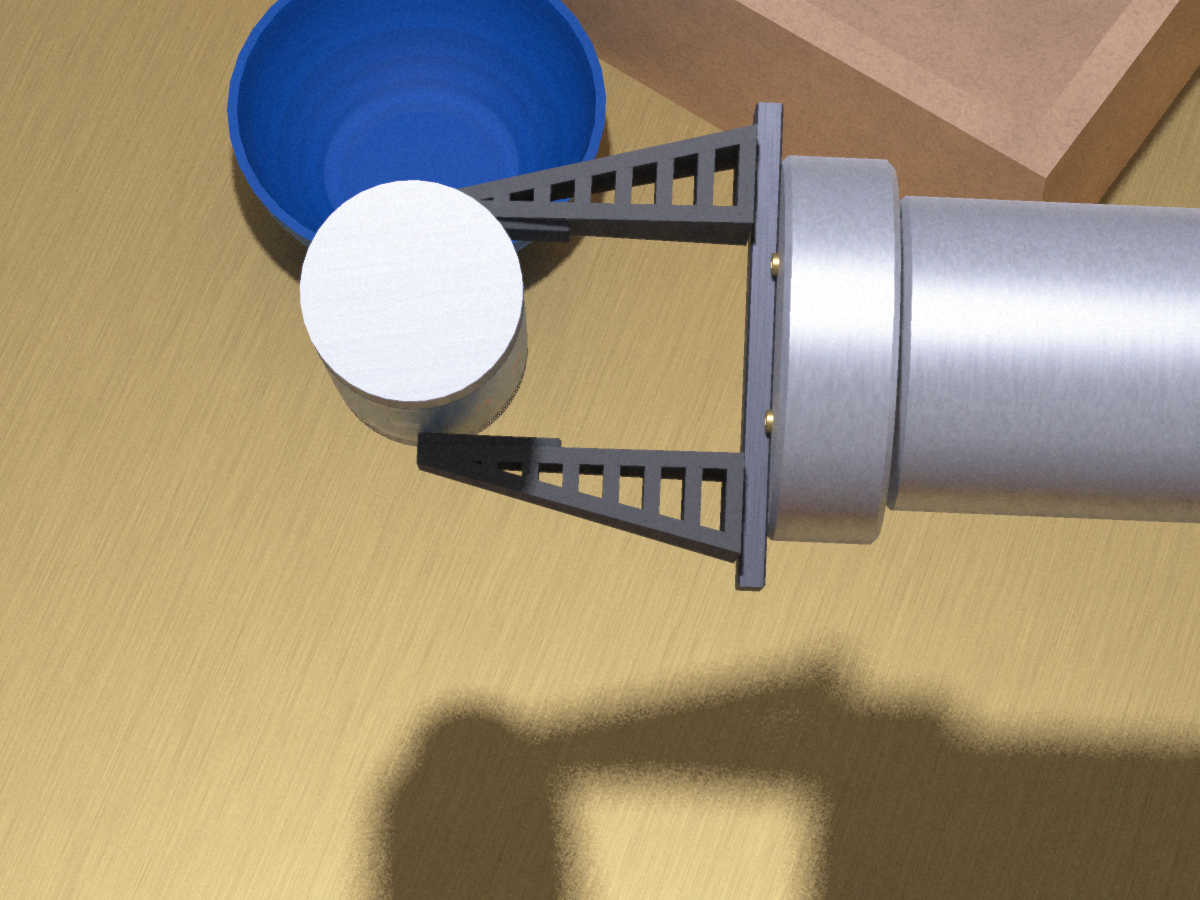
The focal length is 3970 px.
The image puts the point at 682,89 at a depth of 1.246 meters.
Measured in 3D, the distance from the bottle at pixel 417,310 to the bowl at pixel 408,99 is 0.463 meters.
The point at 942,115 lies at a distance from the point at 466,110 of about 0.166 meters.
